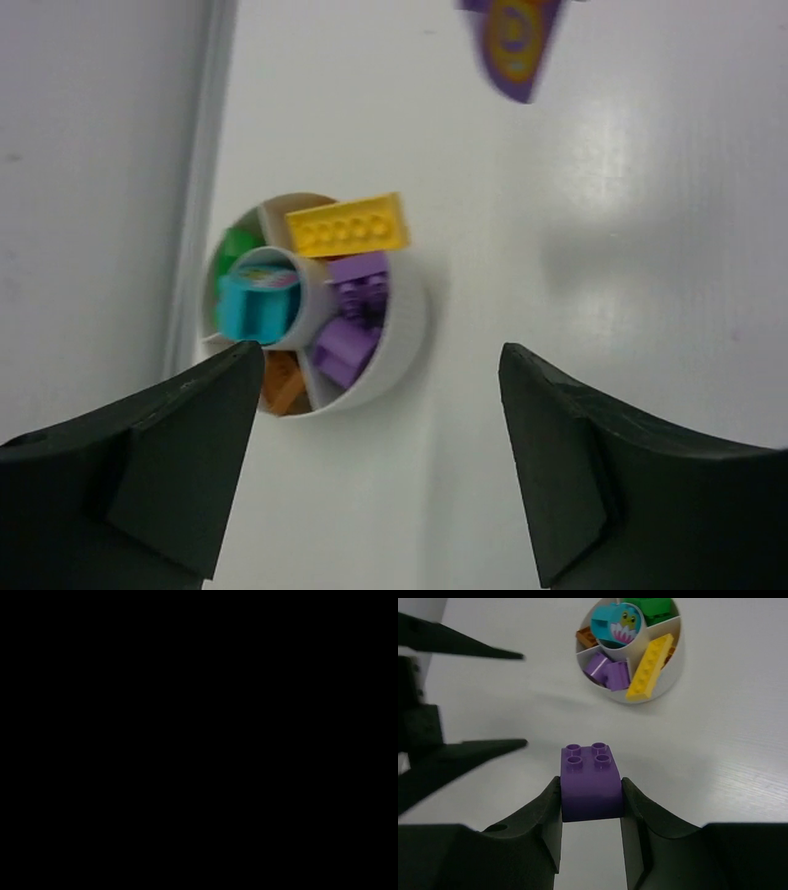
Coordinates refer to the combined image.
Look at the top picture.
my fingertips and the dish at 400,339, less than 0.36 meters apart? Yes
